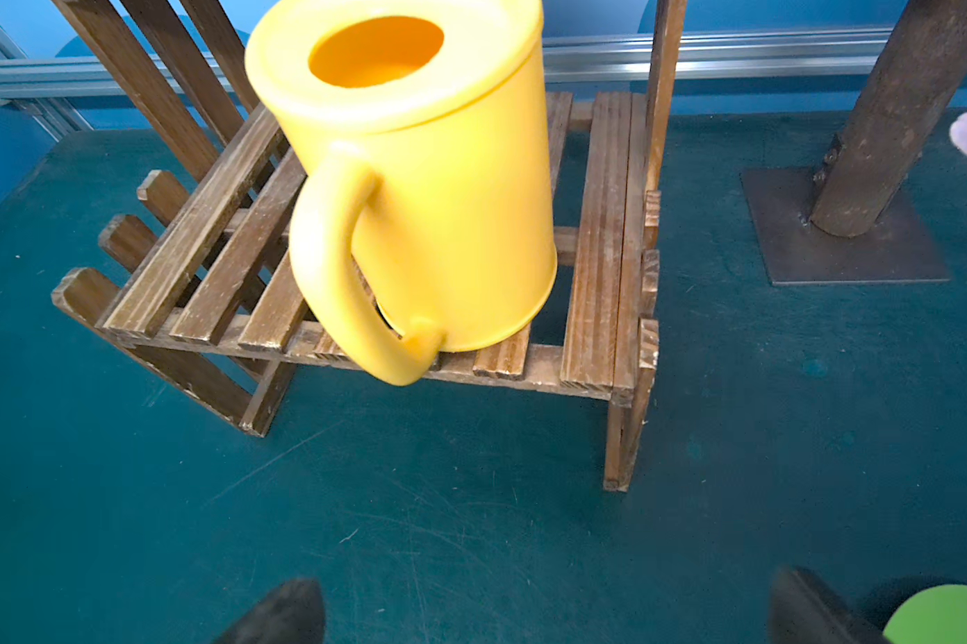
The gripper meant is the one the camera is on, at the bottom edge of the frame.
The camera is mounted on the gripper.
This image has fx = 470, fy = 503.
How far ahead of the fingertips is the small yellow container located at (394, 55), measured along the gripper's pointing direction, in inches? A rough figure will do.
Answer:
About 5 in along the axis.
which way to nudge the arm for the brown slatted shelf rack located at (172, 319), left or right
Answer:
Left, no doubt.
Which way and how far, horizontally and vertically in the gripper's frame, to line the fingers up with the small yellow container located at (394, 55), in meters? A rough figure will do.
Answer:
Move the gripper 0.05 m to the left and 0.10 m up.
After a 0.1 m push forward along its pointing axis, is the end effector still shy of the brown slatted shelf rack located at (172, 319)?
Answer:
yes
